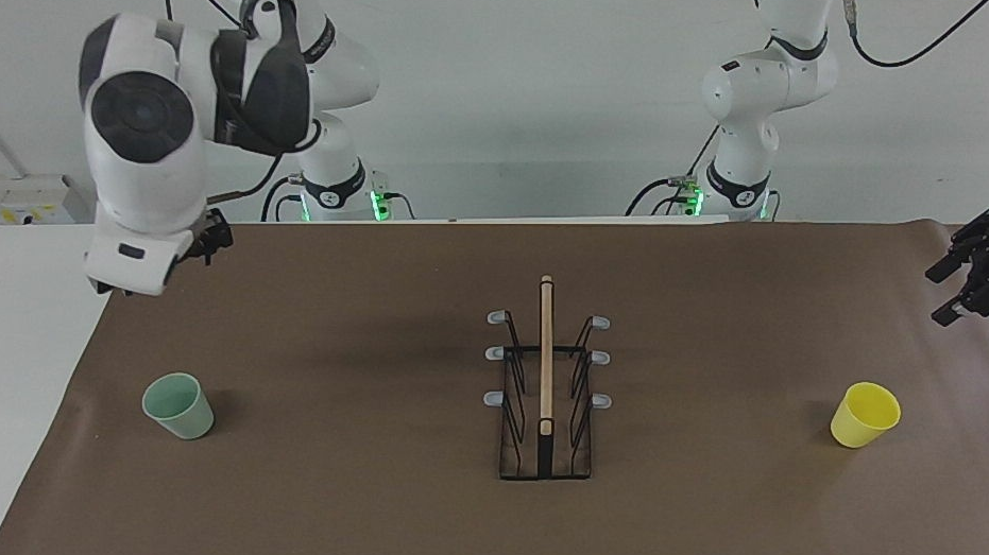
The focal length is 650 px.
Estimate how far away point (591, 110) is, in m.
1.771
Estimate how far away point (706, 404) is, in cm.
101.9
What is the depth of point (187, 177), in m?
0.530
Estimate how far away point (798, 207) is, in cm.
210.2
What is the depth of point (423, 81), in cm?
167.5
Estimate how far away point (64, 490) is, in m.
0.917
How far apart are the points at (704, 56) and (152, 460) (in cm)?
150.9
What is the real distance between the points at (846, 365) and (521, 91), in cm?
110.3
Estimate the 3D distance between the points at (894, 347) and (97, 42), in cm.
113.2
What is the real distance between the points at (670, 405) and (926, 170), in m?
1.522
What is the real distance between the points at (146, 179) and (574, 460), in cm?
64.4
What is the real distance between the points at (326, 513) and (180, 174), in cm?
53.0
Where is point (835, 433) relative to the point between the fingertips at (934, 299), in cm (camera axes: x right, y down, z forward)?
-4.2, 18.8, 17.7
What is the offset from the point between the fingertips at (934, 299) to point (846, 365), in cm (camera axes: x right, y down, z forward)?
1.4, 8.8, 26.2
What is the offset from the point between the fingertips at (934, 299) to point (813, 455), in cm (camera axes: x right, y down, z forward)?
-8.1, 21.9, 16.2
